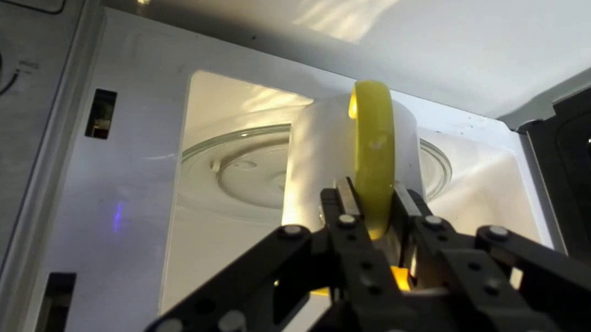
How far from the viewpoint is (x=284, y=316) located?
0.113 metres

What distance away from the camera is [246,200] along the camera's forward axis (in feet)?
1.348

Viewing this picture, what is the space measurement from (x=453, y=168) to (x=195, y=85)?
0.809ft

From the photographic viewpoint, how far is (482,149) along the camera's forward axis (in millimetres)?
324

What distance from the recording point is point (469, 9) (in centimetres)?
23.7

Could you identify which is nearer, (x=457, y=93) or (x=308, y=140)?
(x=308, y=140)

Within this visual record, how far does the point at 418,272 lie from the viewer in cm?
12.6

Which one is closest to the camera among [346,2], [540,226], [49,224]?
[49,224]

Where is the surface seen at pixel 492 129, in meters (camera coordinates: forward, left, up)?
(0.326, -0.171, 0.032)

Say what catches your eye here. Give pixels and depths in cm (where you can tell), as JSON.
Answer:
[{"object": "glass turntable", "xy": [239, 174]}, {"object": "white mug", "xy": [321, 163], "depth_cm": 18.2}, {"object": "yellow handle", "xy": [375, 150], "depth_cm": 15.8}]

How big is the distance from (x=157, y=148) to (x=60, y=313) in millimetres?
83

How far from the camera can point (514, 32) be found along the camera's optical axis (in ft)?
0.842

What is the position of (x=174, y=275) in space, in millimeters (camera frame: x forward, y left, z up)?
(435, 139, -126)

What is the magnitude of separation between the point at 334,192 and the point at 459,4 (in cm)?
15.9

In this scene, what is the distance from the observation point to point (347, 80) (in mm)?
270

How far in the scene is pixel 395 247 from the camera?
0.151 m

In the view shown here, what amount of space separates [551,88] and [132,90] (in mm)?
326

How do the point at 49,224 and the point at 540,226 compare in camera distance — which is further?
the point at 540,226
